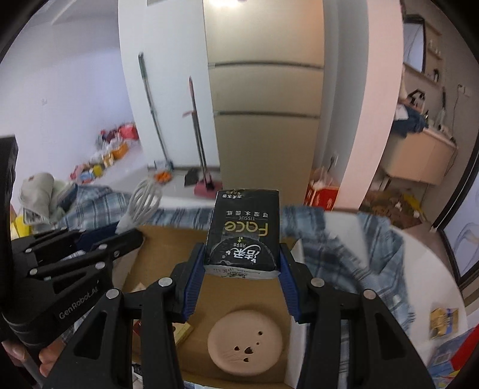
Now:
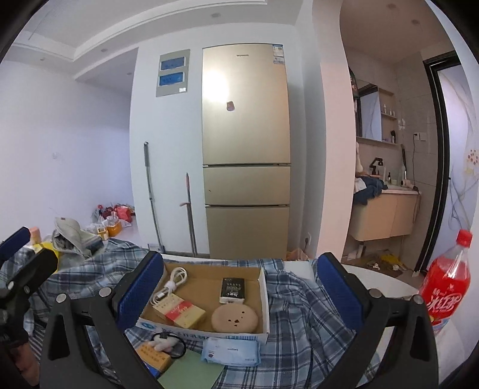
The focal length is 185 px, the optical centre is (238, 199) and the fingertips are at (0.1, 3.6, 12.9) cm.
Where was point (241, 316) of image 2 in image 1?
[256, 341]
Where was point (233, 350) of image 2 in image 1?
out of view
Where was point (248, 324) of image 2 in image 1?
[268, 355]
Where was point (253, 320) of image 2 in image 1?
[276, 348]
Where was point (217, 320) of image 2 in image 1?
[214, 346]
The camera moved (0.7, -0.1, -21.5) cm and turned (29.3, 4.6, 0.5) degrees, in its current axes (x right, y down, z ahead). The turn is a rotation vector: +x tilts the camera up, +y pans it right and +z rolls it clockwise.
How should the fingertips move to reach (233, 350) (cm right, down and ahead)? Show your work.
Match in image 1: out of view, so can't triangulate
Depth by eye ≈ 19.2 cm
Right of the camera ≈ -0.8 cm
Down from the camera ≈ 21.0 cm
From the fingertips = (right, down, depth) − fingertips = (-0.8, 21.0, 19.2) − (0.1, 3.6, 12.9) = (-0.9, 17.4, 6.3) cm
Would closing now pinch that exact spot? no
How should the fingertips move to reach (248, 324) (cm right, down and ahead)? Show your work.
Match in image 1: (268, 355)
Lens distortion: too large to triangulate
Depth by eye ≈ 25.9 cm
Right of the camera ≈ 1.6 cm
Down from the camera ≈ 21.0 cm
From the fingertips = (right, down, depth) − fingertips = (1.6, 21.0, 25.9) − (0.1, 3.6, 12.9) = (1.5, 17.4, 13.0) cm
Would closing now pinch that exact spot? no
